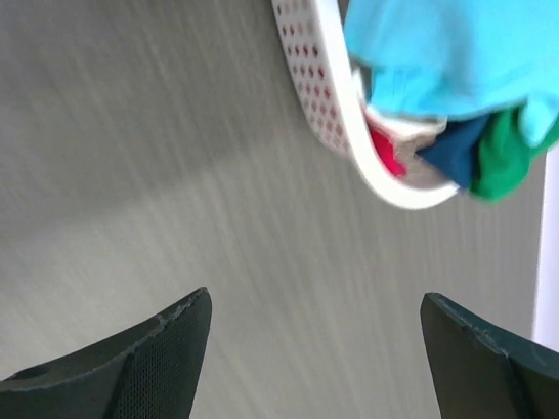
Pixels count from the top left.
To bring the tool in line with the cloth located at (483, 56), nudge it right.
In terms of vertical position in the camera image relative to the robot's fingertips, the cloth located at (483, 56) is further up.
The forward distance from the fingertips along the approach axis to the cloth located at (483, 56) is 96 mm.
